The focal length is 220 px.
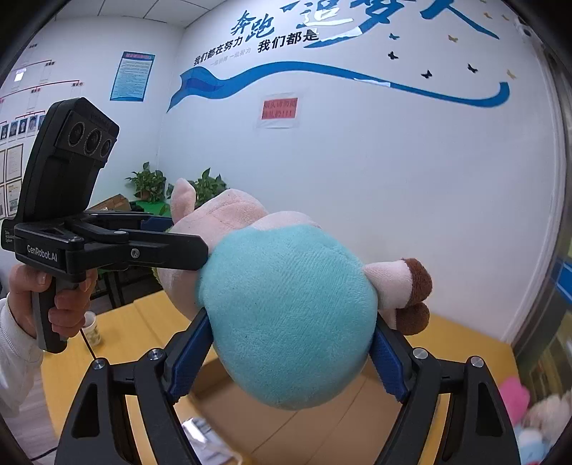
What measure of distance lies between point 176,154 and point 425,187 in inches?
72.12

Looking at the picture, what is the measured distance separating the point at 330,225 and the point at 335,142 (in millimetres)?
367

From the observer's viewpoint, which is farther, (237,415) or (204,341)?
(237,415)

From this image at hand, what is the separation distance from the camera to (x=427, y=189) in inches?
26.53

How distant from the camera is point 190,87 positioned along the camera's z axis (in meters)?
1.38

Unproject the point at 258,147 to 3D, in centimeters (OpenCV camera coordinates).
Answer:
(-14.6, -53.7, 109.2)

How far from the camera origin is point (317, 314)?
0.266 ft

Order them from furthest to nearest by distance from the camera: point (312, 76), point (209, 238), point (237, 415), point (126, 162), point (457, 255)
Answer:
1. point (126, 162)
2. point (312, 76)
3. point (457, 255)
4. point (237, 415)
5. point (209, 238)

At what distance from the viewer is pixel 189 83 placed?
1372 millimetres

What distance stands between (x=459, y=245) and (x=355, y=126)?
2.046ft

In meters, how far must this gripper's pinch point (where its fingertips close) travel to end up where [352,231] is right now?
0.82

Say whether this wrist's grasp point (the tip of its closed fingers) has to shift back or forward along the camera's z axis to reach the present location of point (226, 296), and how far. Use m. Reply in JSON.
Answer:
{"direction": "back", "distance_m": 0.040}

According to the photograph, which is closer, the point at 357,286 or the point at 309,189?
the point at 357,286

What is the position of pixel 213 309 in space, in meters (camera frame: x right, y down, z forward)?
(-0.032, 0.027, 0.091)

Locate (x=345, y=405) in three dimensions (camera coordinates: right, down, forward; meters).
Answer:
(0.125, 0.330, 0.366)

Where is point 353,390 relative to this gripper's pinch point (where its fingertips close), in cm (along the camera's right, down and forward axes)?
(15.0, 28.3, 27.3)

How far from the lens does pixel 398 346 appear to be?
74mm

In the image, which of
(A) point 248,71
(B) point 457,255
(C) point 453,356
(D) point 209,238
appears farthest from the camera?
(A) point 248,71

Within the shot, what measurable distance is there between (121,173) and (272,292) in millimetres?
2375

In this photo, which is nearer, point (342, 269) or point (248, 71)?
point (342, 269)

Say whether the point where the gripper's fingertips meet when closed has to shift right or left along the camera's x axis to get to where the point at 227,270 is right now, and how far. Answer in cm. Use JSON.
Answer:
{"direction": "left", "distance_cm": 2.7}

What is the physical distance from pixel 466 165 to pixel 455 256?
13.56 inches

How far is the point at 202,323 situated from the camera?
3.48 inches

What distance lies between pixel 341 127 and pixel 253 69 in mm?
727

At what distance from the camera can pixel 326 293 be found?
84 millimetres

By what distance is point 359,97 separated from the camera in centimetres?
72.9

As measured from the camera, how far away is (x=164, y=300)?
1.999ft
